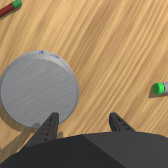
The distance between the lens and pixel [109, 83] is 19.5 cm.
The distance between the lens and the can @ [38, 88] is 14.1 cm.
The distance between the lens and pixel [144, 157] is 2.7 cm.
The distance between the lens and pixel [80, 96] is 19.2 cm.
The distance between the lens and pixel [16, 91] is 13.6 cm.
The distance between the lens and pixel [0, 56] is 15.3 cm.
